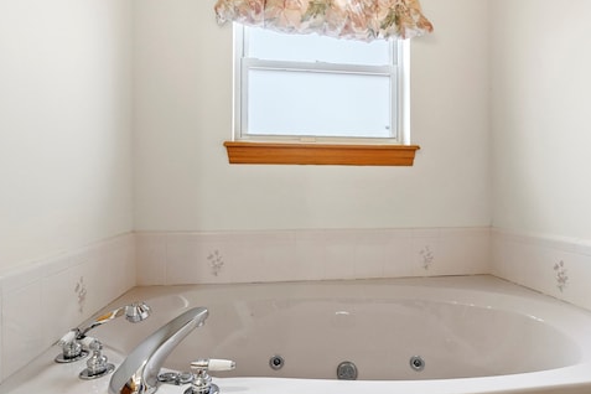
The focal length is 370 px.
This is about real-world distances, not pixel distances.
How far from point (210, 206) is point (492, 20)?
1505 millimetres

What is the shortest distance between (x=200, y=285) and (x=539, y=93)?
5.01ft

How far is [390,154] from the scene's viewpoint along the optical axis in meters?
1.60

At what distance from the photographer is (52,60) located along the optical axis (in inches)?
40.6

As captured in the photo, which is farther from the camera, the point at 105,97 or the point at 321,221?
the point at 321,221

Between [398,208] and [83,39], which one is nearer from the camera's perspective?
[83,39]

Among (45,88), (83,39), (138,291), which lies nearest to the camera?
(45,88)

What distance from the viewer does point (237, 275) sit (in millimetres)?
1569

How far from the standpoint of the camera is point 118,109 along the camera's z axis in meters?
1.43

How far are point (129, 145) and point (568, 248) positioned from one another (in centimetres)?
165

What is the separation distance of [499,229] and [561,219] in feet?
1.15

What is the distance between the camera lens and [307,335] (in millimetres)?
1402

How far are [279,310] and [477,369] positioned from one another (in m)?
0.74

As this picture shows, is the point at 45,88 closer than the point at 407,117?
Yes

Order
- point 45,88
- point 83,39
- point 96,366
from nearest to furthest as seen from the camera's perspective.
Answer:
point 96,366
point 45,88
point 83,39

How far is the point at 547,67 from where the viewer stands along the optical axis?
1.32 m

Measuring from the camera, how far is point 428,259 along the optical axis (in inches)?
64.0

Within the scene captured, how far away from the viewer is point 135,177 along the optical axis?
1562mm

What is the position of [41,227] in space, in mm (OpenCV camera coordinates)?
(-622, 76, 977)

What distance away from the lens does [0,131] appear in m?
0.84

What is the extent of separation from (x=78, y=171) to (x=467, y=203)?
1517 millimetres

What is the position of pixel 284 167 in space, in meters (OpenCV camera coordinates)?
(-0.04, -0.12, 1.59)

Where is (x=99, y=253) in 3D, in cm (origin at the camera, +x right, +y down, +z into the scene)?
(-63, 18, 126)
